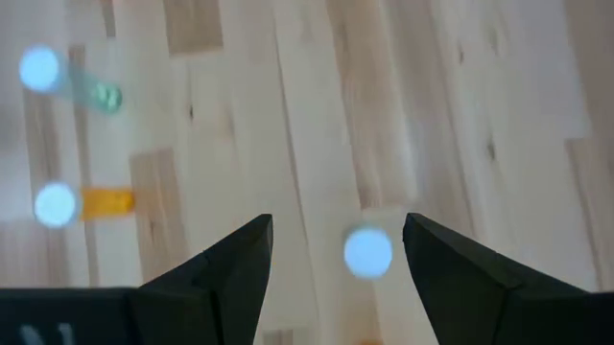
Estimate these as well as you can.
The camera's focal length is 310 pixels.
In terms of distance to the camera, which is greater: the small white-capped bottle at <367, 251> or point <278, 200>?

Point <278, 200>.

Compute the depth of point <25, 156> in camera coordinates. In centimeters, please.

25.5 cm.

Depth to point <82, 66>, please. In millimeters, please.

257 mm.

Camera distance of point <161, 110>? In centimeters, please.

24.9 cm.

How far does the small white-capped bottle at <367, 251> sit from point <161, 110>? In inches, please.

7.7 in.

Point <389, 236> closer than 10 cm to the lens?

No.

